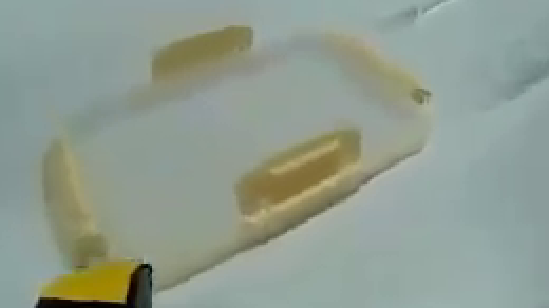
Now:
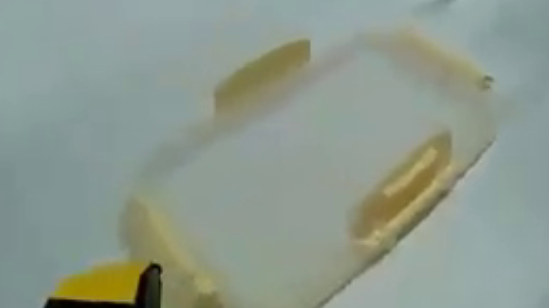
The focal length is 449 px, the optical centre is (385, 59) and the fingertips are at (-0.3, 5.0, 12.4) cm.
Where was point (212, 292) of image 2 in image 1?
[98, 234]
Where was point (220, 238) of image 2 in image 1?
[124, 193]
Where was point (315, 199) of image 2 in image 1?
[221, 174]
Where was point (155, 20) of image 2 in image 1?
out of view
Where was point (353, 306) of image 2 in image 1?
[229, 279]
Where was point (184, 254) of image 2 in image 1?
[86, 199]
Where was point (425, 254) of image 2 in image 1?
[319, 243]
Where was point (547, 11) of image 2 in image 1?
[508, 42]
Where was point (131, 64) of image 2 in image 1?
[94, 30]
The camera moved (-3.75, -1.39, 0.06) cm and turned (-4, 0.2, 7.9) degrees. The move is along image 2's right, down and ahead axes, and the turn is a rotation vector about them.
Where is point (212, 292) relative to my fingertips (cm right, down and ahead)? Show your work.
Match in image 1: (98, 234)
Lens distortion: too large to triangulate
Depth: about 14.1 cm
Right of the camera: about -6.4 cm
Down from the camera: about 8.6 cm
From the fingertips = (right, down, depth) - fingertips = (-6.4, 8.6, 14.1) - (-0.3, 5.0, 12.4) = (-6.1, 3.6, 1.7) cm
Between the fingers? no
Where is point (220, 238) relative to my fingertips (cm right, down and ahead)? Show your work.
Match in image 1: (124, 193)
Lens distortion: too large to triangulate
Depth: about 17.6 cm
Right of the camera: about -7.2 cm
Down from the camera: about 7.9 cm
From the fingertips = (right, down, depth) - fingertips = (-7.2, 7.9, 17.6) - (-0.3, 5.0, 12.4) = (-6.9, 2.9, 5.2) cm
Between the fingers? no
